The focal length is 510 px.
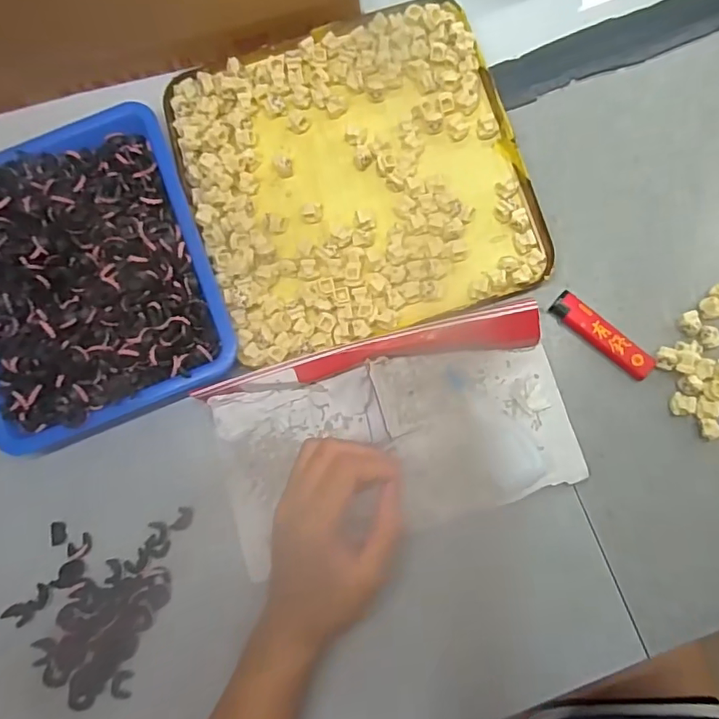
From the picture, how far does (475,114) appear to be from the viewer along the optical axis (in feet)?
1.21

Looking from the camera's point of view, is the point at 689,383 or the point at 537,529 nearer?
the point at 689,383

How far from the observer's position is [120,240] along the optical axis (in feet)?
1.16

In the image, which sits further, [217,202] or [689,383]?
[217,202]

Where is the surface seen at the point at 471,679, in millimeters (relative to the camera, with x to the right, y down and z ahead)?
(77, 213, 351)

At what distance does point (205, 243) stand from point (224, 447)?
0.472ft

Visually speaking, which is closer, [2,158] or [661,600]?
[661,600]

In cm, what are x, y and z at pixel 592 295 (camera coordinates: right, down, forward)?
(16.7, -4.7, 34.9)

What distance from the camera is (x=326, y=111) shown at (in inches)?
15.18

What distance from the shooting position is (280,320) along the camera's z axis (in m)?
0.36

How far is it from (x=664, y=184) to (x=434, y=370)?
8.78 inches

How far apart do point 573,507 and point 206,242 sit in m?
0.32

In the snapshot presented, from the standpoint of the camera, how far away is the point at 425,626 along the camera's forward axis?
0.36 meters

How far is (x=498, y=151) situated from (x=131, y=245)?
10.69 inches

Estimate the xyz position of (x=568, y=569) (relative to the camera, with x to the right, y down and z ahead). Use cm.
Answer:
(14.7, 14.5, 35.4)

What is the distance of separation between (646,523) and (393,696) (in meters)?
0.20

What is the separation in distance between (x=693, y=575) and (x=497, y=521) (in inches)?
5.02

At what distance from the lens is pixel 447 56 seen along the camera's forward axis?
0.37 meters

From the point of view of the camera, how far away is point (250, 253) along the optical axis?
14.69 inches

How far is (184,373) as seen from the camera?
1.155 feet

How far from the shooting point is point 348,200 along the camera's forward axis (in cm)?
38.0
